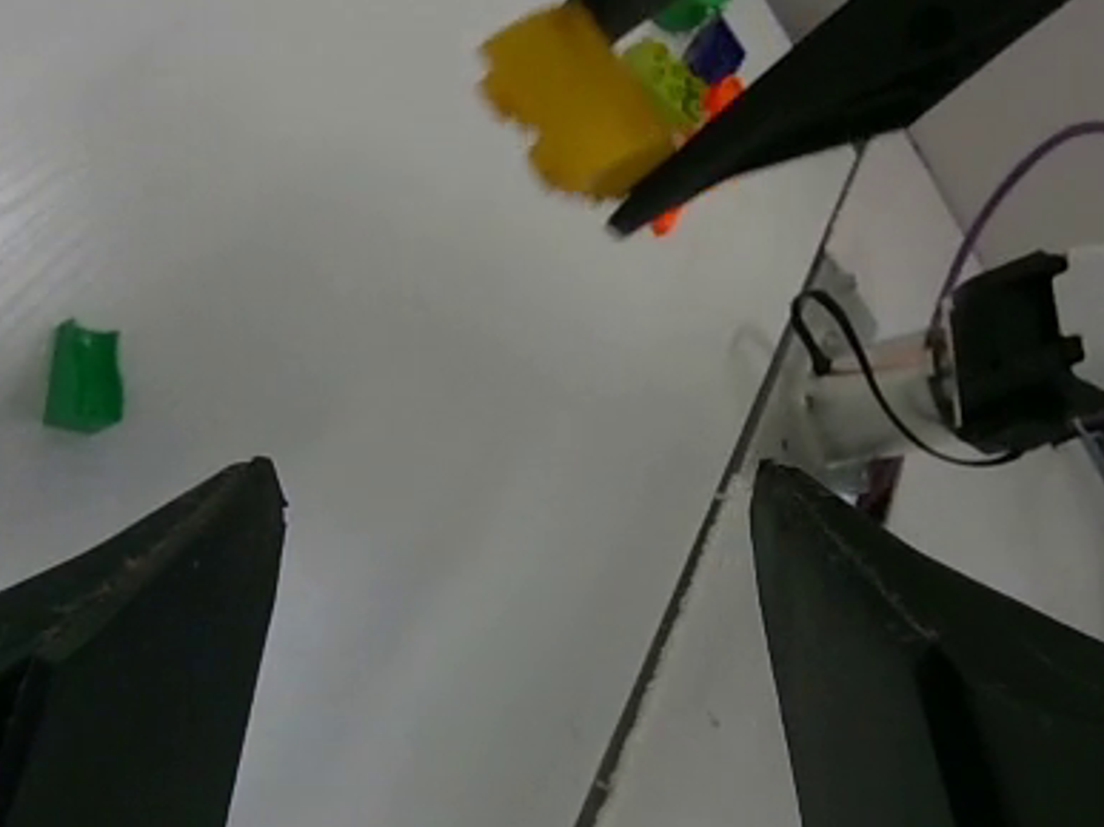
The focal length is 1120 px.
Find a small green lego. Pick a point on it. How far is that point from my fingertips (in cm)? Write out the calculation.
Where the fingertips would meet: at (510, 491), depth: about 14.9 cm
Small green lego: at (84, 400), depth: about 32.6 cm
Forward = object depth - fingertip depth = 32.6 - 14.9 = 17.7 cm
Right of the fingertips: about -13.3 cm
Down from the fingertips: about -0.4 cm
Distance = sqrt(forward^2 + right^2 + down^2) = sqrt(17.7^2 + (-13.3)^2 + (-0.4)^2) = 22.1 cm
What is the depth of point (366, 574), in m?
0.398
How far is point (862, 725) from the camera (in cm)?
9.8
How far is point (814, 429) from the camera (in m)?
0.628
